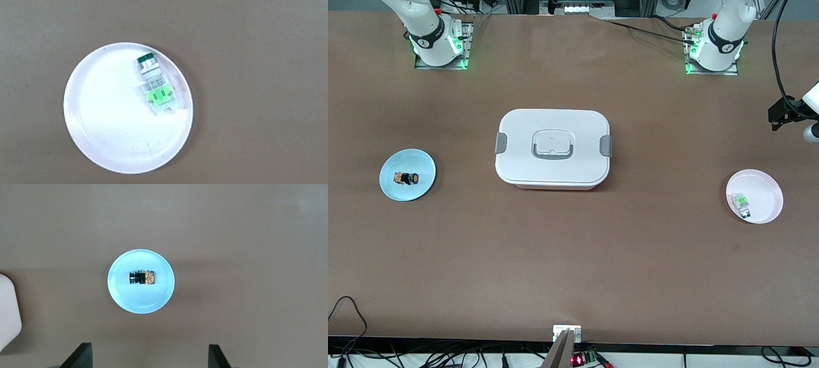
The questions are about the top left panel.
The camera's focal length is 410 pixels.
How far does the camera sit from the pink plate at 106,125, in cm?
Roughly 59.1 cm from the viewpoint.

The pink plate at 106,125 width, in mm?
My estimate is 185 mm.

